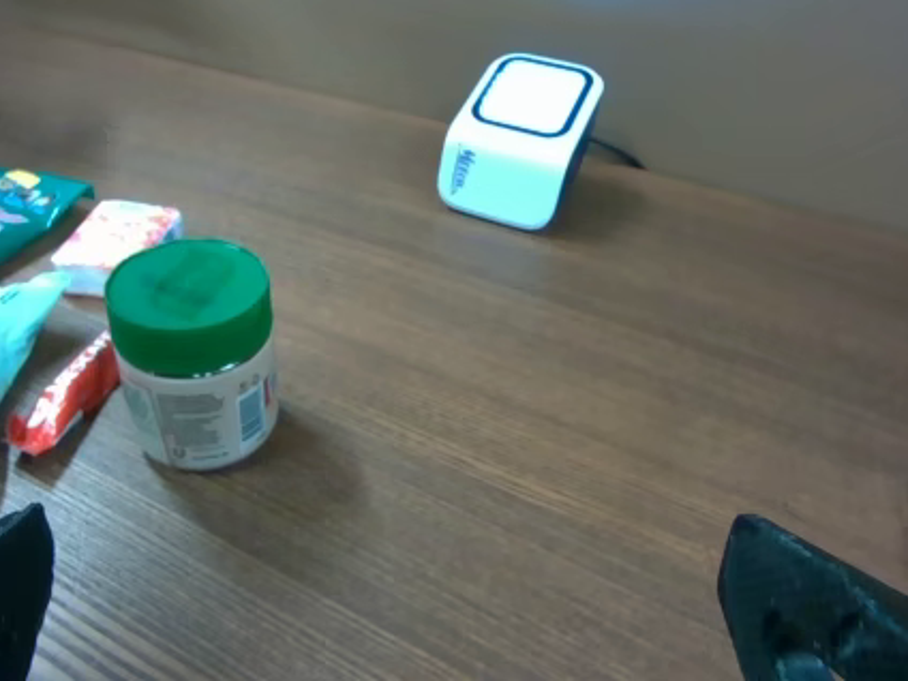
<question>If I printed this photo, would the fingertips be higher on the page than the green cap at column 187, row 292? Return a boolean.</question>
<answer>False.</answer>
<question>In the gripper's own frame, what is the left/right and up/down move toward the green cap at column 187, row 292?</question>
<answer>Shift 8.0 centimeters left and 4.2 centimeters down.</answer>
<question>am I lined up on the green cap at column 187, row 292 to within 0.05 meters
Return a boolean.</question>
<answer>False</answer>
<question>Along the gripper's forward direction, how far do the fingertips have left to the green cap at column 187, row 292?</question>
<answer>About 17.7 centimeters, forward only.</answer>
